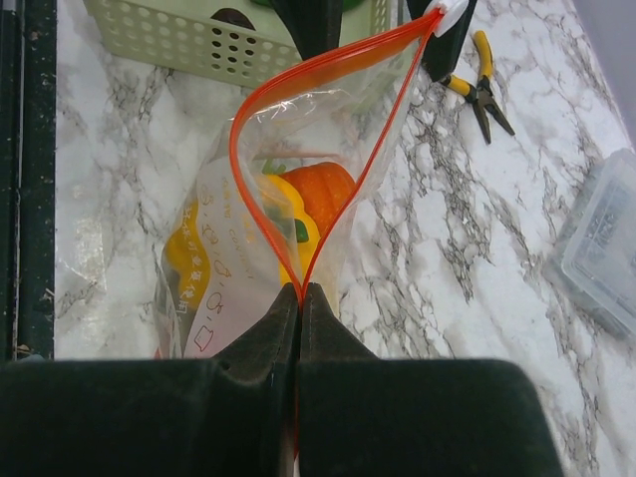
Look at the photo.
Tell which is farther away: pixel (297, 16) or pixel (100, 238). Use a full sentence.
Comparing pixel (100, 238) and pixel (297, 16), the more distant object is pixel (100, 238).
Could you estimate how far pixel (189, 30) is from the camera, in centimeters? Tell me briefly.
The camera depth at pixel (189, 30) is 33.3 centimetres.
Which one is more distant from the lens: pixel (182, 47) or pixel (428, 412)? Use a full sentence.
As for pixel (182, 47) and pixel (428, 412), the farther away is pixel (182, 47).
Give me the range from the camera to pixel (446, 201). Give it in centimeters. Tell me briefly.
The distance from the camera to pixel (446, 201) is 43.4 centimetres.
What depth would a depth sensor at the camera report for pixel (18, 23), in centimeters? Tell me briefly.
Pixel (18, 23) sits 37.1 centimetres from the camera.
